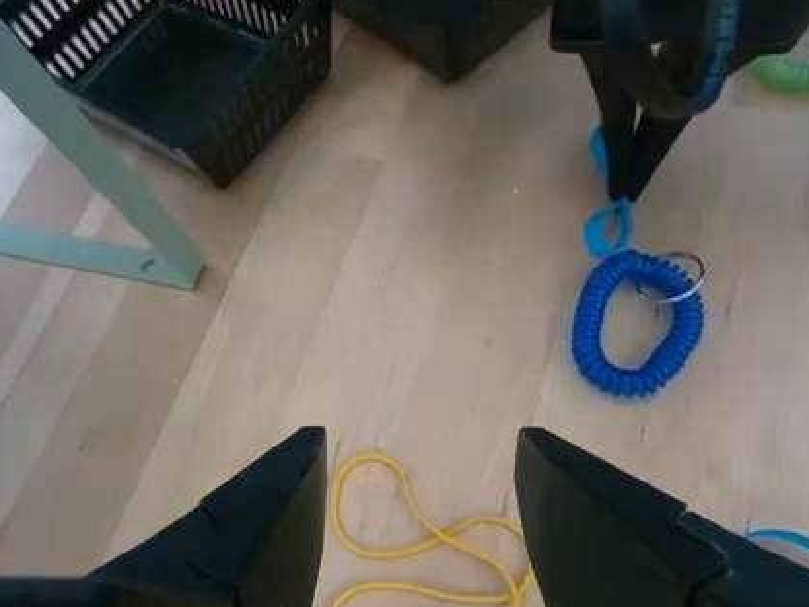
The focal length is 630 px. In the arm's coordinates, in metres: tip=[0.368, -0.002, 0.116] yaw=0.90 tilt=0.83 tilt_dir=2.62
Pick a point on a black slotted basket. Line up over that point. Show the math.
Black slotted basket: at (193, 67)
Spot straight below the gripper: (451, 558)
Offset right in the image ~ -0.121 m
Offset up in the image ~ 0.255 m
Image right, in the arm's axes = (cos(yaw), sin(yaw)) = (cos(0.90), sin(0.90)) = (0.622, 0.783)
Image up, in the arm's axes = (-sin(yaw), cos(yaw)) = (-0.783, 0.622)
Move = offset right * image right + offset up * image up = -0.121 * (0.622, 0.783) + 0.255 * (-0.783, 0.622) = (-0.275, 0.064) m
New position = tip + move = (0.368, -0.002) + (-0.275, 0.064) = (0.093, 0.062) m
Length of the move = sqrt((-0.275)**2 + 0.064**2) = 0.282 m
Already lined up (within 0.02 m)? 0.282 >= 0.02, so no
